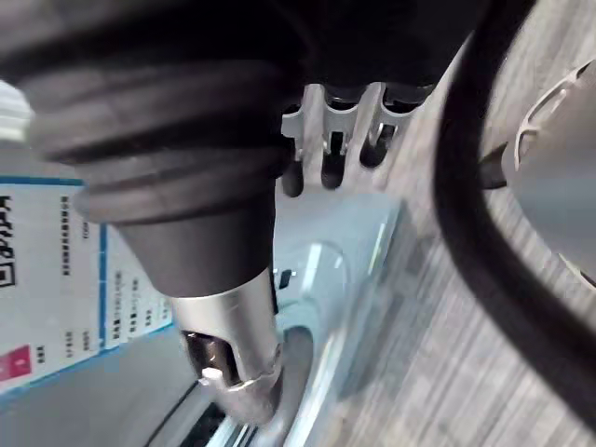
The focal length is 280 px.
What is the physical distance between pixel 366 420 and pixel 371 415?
0.021 metres

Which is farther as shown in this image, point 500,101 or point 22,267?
point 500,101

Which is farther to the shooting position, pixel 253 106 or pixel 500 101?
pixel 500 101

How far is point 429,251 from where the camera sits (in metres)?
0.562

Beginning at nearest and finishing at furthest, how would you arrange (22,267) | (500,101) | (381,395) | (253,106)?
(253,106)
(22,267)
(500,101)
(381,395)

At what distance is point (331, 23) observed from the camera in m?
0.061

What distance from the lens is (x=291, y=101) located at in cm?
6.7

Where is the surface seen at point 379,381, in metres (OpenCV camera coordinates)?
(0.208, 0.341, 0.653)

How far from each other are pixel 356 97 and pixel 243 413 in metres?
0.122

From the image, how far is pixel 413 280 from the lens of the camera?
0.585m

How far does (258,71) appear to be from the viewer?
5.3 cm

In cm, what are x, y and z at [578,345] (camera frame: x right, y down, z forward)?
(48.6, 18.7, 46.3)

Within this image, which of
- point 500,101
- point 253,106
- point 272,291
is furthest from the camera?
point 500,101

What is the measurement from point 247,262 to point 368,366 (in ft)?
2.289

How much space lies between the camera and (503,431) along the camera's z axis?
0.538 meters

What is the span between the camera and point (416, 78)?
85mm

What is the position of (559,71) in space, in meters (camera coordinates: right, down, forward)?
(0.429, -0.258, 0.438)

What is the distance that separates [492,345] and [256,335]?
0.627 m

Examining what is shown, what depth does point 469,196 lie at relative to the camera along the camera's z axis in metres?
0.515

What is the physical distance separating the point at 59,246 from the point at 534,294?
2.122 feet

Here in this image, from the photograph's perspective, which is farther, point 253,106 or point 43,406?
point 43,406

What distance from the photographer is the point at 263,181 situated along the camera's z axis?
2.37 inches

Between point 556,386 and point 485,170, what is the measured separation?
400mm
